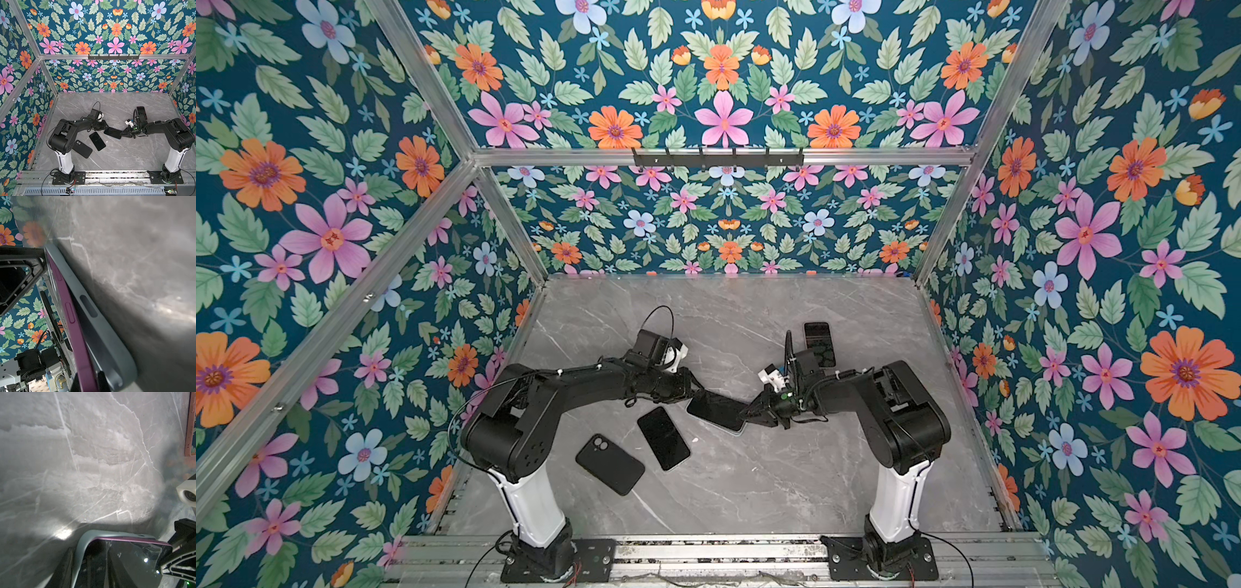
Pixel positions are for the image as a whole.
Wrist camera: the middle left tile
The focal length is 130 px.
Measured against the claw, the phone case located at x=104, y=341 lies right.
